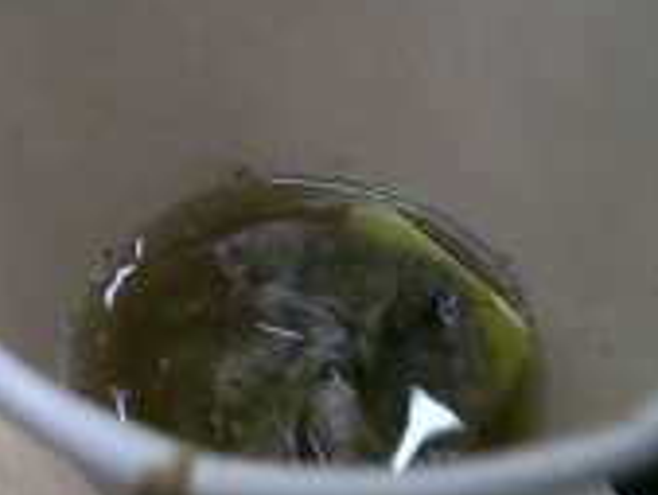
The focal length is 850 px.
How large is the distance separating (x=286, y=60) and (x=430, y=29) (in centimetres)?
1.5

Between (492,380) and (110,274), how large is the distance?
44 millimetres

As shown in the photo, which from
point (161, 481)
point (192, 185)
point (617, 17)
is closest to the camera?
point (161, 481)

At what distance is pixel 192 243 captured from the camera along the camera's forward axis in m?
0.100

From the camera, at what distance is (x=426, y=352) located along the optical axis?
0.095 m

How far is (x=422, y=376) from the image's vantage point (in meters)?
0.094

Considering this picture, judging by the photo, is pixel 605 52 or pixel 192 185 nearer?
pixel 605 52

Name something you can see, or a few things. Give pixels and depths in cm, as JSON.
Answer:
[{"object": "cup", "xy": [340, 255], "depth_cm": 10.1}]

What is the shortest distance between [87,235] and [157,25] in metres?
0.025

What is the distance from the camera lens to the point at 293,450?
3.54 inches

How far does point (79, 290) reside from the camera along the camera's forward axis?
0.308 feet

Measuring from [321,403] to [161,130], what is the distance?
35 millimetres

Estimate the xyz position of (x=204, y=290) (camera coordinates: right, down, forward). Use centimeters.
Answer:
(-1.5, 0.5, 9.8)

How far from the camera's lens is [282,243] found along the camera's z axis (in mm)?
101

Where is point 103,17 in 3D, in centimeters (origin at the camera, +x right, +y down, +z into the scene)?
(-2.2, -2.2, 8.0)

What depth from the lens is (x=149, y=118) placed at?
0.298 ft

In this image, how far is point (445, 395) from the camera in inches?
3.69

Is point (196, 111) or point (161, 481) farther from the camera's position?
point (196, 111)
